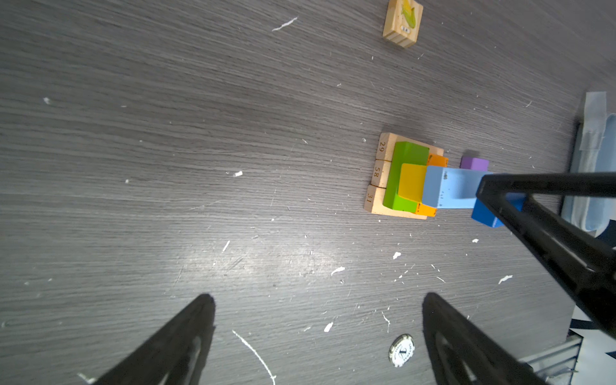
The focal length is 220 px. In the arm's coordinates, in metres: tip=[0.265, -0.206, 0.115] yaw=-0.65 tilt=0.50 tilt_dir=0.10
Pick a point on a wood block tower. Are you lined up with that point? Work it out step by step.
Wood block tower: pixel (405, 177)
Going straight down, the gripper lands at: (268, 230)
Offset right in the image ≈ 0.115 m
Offset up in the image ≈ 0.042 m
Image right, in the arm's axes = (cos(yaw), sin(yaw)) = (cos(-0.65), sin(-0.65)) = (0.796, -0.605)
Image up, in the arm's axes = (-sin(yaw), cos(yaw)) = (0.605, 0.796)
Move = offset right · image right + offset up · image up = 0.115 · (0.796, -0.605) + 0.042 · (0.605, 0.796) = (0.117, -0.036) m
New position = tip + move = (0.265, -0.206) + (0.117, -0.036) = (0.382, -0.242) m
Distance to move = √(0.117² + (-0.036)²) = 0.122 m
Lined up (within 0.02 m)? 0.122 ≥ 0.02, so no
